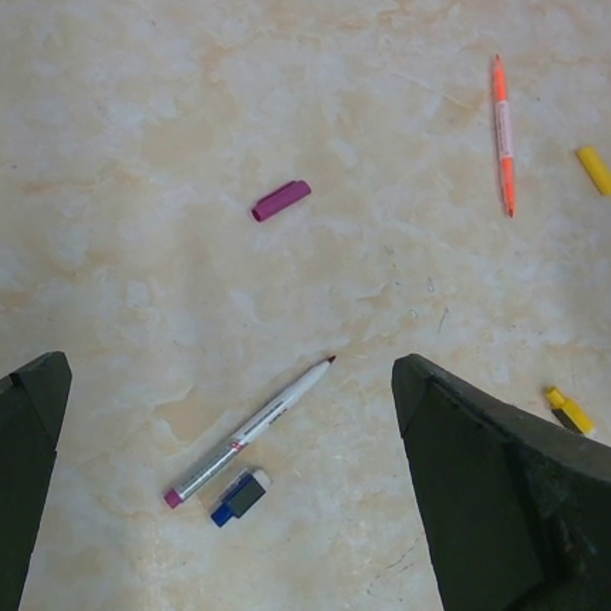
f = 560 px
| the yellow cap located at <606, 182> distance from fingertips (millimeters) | 419 |
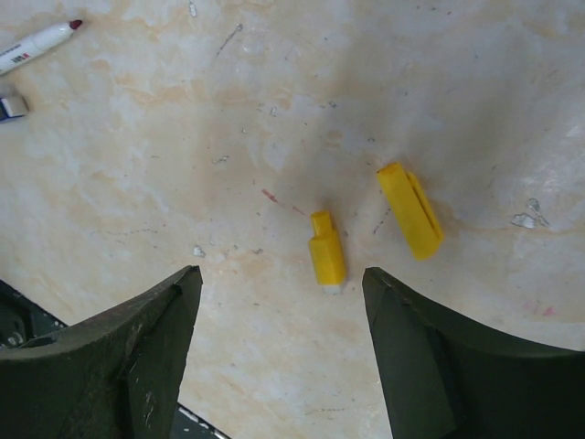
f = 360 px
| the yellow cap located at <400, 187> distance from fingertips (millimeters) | 59 |
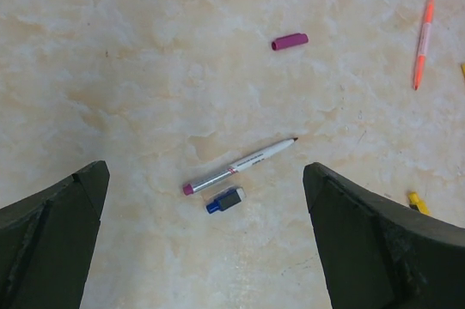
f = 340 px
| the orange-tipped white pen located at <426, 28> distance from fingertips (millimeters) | 427 |
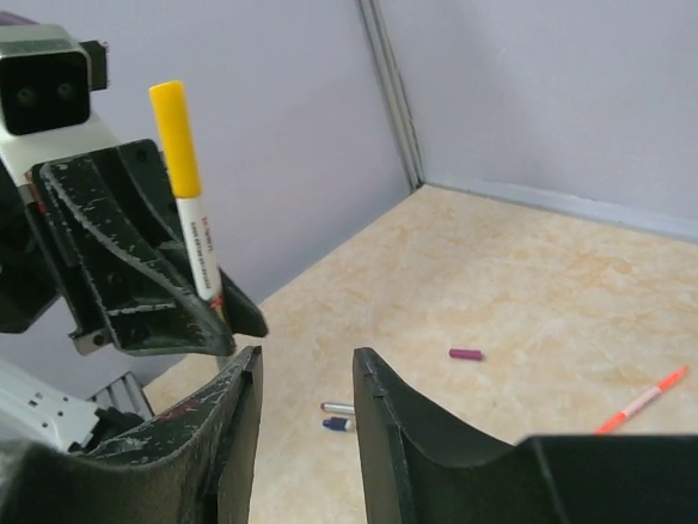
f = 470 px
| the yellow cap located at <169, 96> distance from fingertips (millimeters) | 102 |
